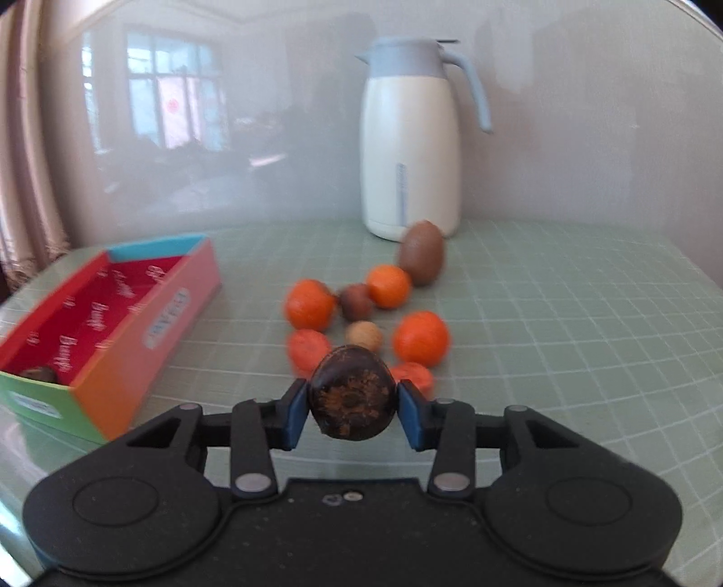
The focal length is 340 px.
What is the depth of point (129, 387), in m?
0.192
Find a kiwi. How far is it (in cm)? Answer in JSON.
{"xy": [421, 253], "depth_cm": 29.7}
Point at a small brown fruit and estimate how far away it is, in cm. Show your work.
Pixel: (355, 302)
Endpoints: (339, 308), (370, 298)
Size in the image = √((370 − 339)² + (308 − 298)²) = 33 px
Physical size ≈ 2.6 cm
Depth = focal length × physical size / size in the image = 340 × 2.6 / 33 = 26.8 cm
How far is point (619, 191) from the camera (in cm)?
43.0
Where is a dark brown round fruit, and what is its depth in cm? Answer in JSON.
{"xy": [352, 397], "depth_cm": 11.1}
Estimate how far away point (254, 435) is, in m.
0.074
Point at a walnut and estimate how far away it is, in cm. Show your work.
Pixel: (364, 336)
Endpoints: (346, 329), (383, 340)
Size in the image = √((383 − 346)² + (340 − 329)²) = 39 px
Physical size ≈ 2.7 cm
Depth = focal length × physical size / size in the image = 340 × 2.7 / 39 = 23.5 cm
